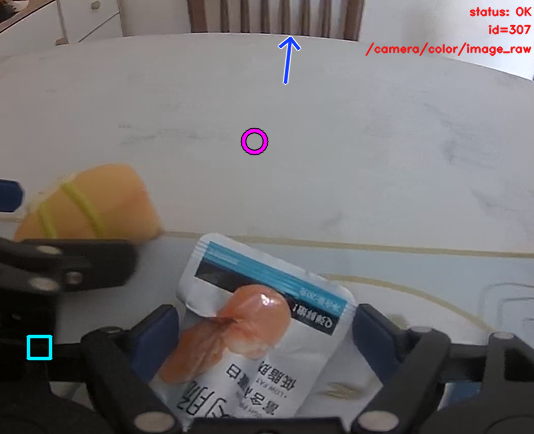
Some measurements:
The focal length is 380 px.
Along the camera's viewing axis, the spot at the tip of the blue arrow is 15.6 in out.
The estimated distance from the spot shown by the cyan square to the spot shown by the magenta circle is 8.1 in.
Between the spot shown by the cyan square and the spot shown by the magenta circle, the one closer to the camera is the spot shown by the cyan square.
